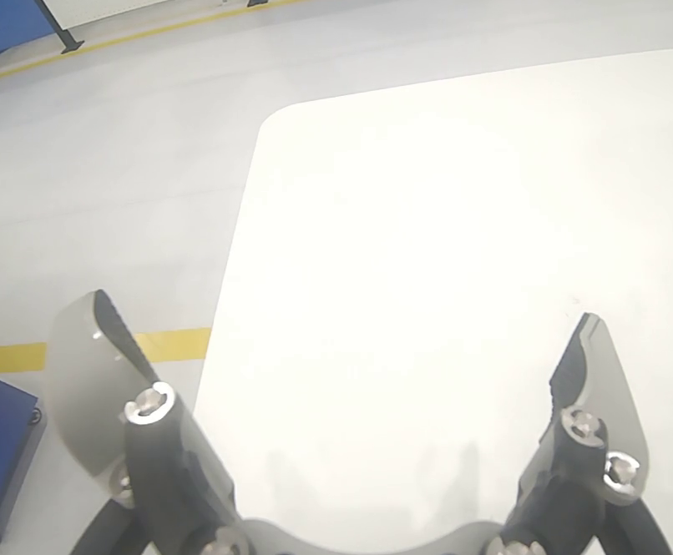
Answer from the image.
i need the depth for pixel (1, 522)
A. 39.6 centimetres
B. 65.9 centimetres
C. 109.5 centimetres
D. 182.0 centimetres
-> C. 109.5 centimetres
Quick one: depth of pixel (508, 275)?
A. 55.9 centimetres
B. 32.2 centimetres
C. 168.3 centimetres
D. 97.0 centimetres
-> B. 32.2 centimetres
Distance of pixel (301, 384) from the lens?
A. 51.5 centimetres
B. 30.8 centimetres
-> B. 30.8 centimetres
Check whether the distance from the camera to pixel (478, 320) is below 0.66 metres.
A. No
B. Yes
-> B. Yes
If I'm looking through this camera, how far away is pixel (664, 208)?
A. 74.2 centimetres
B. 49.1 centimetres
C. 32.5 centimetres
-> C. 32.5 centimetres
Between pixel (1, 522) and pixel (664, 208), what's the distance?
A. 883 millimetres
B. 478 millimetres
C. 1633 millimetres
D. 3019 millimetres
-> C. 1633 millimetres
